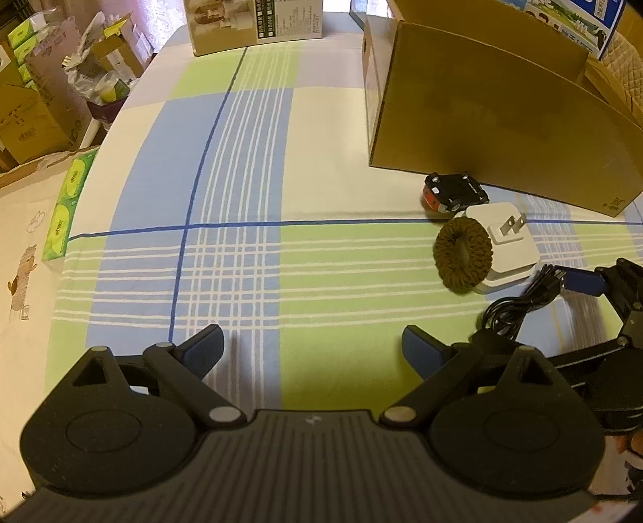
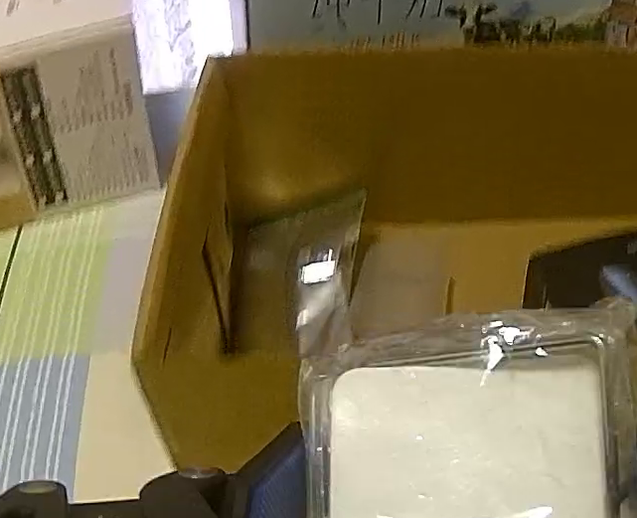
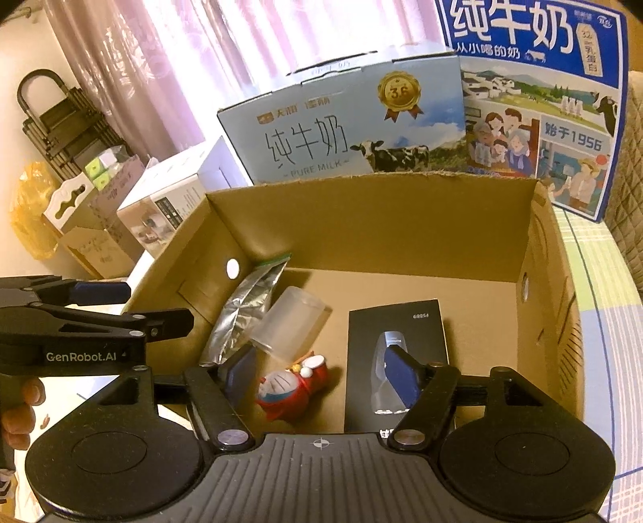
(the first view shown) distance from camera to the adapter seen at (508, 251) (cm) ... 17.4
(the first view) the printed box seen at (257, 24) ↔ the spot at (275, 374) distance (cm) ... 39.5
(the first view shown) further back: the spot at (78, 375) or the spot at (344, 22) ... spot at (344, 22)
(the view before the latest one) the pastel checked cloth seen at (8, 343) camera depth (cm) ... 41.3
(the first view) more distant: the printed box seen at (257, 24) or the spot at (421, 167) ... printed box seen at (257, 24)
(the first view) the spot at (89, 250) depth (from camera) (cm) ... 19.5
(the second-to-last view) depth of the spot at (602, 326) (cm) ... 12.8
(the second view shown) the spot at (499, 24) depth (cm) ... 48.2
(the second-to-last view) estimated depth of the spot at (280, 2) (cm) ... 43.4
